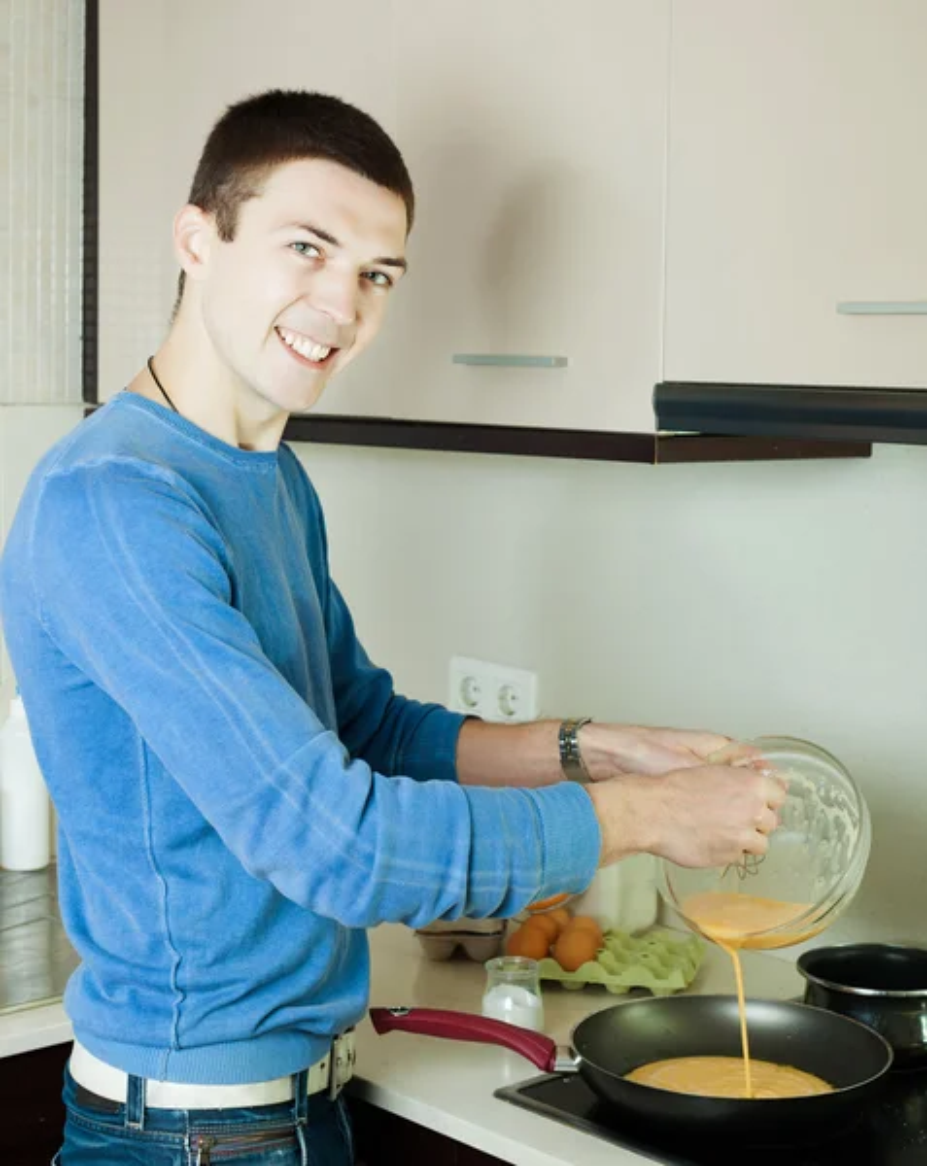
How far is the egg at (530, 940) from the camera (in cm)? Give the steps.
Edge pixels: (506, 940), (550, 940)
Actual span ~ 5.1 cm
Span in the image = 550 - 506 = 44 px
Focal length ~ 1720 px
Depth = focal length * actual span / span in the image = 1720 * 5.1 / 44 = 199.4 cm
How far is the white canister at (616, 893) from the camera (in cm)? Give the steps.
Edge pixels: (572, 904), (658, 903)
Actual span ~ 10.2 cm
Span in the image = sqrt((658 - 572)**2 + (904 - 903)**2) = 86 px
Depth = focal length * actual span / span in the image = 1720 * 10.2 / 86 = 204.0 cm
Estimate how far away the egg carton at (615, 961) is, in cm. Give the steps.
Edge pixels: (537, 963), (702, 963)
Actual span ~ 18.2 cm
Span in the image = 702 - 537 = 165 px
Depth = focal length * actual span / span in the image = 1720 * 18.2 / 165 = 189.7 cm
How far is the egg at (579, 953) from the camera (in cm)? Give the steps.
Edge pixels: (552, 949), (600, 949)
Actual span ~ 5.3 cm
Span in the image = 600 - 552 = 48 px
Depth = focal length * actual span / span in the image = 1720 * 5.3 / 48 = 189.9 cm
